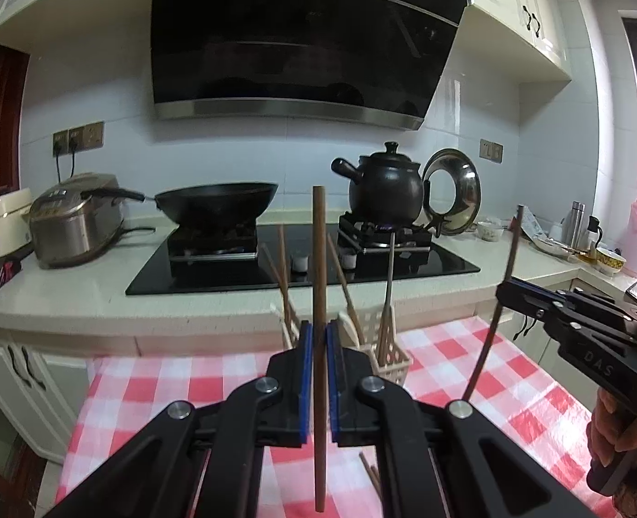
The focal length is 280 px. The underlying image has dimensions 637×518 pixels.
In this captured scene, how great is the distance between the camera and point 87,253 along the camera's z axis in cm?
54.9

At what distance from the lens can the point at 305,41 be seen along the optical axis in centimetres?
62.1

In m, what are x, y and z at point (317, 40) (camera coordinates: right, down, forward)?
(-0.005, -0.610, 0.622)

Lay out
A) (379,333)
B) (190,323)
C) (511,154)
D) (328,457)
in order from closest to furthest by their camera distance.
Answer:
(328,457) → (379,333) → (190,323) → (511,154)

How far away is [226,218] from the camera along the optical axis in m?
0.592

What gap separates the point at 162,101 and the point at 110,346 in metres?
0.684

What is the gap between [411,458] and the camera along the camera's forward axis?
51 mm

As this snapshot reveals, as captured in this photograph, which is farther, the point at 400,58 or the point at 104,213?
the point at 400,58

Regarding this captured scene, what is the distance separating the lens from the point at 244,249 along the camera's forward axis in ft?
2.083

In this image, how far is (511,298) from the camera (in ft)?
0.536

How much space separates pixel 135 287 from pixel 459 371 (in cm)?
61.6

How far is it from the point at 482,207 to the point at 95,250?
1566mm

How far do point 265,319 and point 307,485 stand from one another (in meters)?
0.260

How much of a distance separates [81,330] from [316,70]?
2.839 feet

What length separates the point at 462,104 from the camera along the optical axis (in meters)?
1.012

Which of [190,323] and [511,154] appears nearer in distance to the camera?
[190,323]

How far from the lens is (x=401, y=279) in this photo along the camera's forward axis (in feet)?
1.895

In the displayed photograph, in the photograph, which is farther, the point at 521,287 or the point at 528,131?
the point at 528,131

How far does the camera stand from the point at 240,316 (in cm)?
42.6

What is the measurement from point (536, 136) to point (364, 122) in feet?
3.194

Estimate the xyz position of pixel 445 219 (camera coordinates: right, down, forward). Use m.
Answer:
(0.444, -0.140, 0.915)

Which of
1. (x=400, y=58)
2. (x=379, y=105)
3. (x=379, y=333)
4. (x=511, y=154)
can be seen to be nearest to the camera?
(x=379, y=333)

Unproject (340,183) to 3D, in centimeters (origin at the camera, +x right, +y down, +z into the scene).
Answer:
(8.1, -27.8, 101.7)
